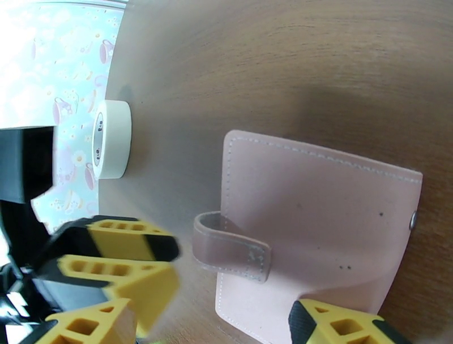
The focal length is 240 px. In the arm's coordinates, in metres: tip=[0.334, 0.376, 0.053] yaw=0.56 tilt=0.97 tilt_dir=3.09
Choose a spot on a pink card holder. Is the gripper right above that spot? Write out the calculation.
Pink card holder: at (313, 222)
Going straight down, the gripper lands at: (271, 288)
Error right in the image ≈ 0.022 m
Error up in the image ≈ 0.035 m
Image right, in the arm's axes = (cos(yaw), sin(yaw)) = (cos(0.56), sin(0.56)) = (0.847, 0.531)
Image up, in the arm's axes = (-sin(yaw), cos(yaw)) = (-0.531, 0.847)
Move = error right × image right + error up × image up = 0.022 × (0.847, 0.531) + 0.035 × (-0.531, 0.847) = (0.000, 0.041) m
Target = tip + move = (0.334, 0.376) + (0.000, 0.041) = (0.334, 0.417) m
Length of the move = √(0.000² + 0.041²) = 0.041 m
Lined up (within 0.02 m)? 0.041 ≥ 0.02, so no
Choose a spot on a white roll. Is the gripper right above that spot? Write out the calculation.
White roll: at (112, 129)
Going straight down, the gripper lands at: (271, 288)
Error right in the image ≈ -0.230 m
Error up in the image ≈ 0.128 m
Image right, in the arm's axes = (cos(yaw), sin(yaw)) = (cos(0.56), sin(0.56)) = (0.847, 0.531)
Image up, in the arm's axes = (-sin(yaw), cos(yaw)) = (-0.531, 0.847)
Move = error right × image right + error up × image up = -0.230 × (0.847, 0.531) + 0.128 × (-0.531, 0.847) = (-0.263, -0.014) m
Target = tip + move = (0.334, 0.376) + (-0.263, -0.014) = (0.071, 0.362) m
Length of the move = √((-0.263)² + (-0.014)²) = 0.263 m
Lined up (within 0.02 m)? 0.263 ≥ 0.02, so no
